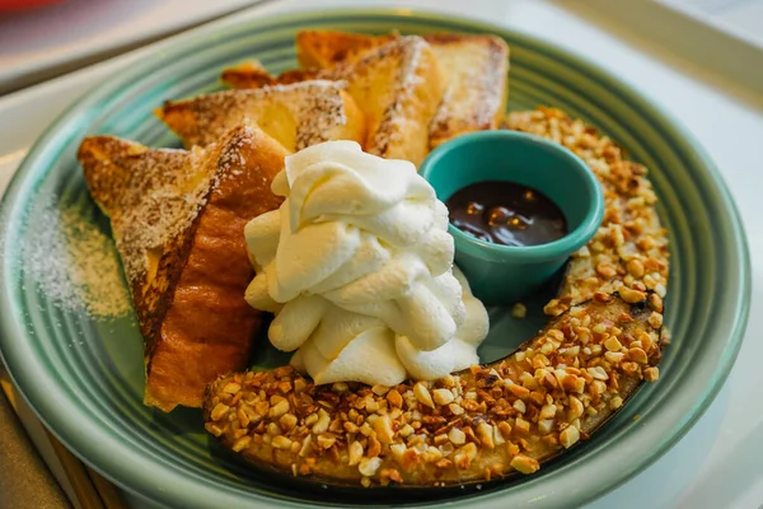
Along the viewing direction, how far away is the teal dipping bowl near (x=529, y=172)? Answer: 34.2 cm
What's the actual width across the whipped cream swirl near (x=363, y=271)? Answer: 7.1 cm
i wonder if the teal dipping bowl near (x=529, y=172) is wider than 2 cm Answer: Yes
